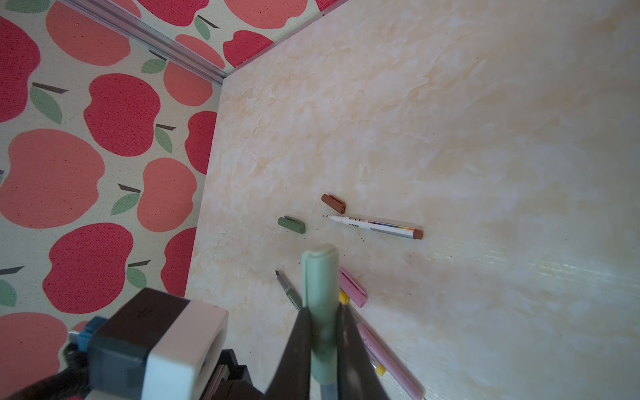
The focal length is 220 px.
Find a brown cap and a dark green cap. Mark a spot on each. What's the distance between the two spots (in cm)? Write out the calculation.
Brown cap: at (333, 203), depth ≈ 31.3 cm
Dark green cap: at (292, 225), depth ≈ 35.7 cm
Offset across the image ≈ 7.4 cm
Depth offset = 35.7 - 31.3 = 4.4 cm
Distance = √(offset across the image² + depth offset²) = √(7.4² + 4.4²) = 8.6 cm
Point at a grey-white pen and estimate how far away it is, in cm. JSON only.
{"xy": [373, 227], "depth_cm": 26.9}
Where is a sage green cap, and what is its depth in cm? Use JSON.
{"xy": [320, 274], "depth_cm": 8.1}
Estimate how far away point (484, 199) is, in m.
0.211
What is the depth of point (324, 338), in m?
0.087
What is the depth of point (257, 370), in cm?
37.0
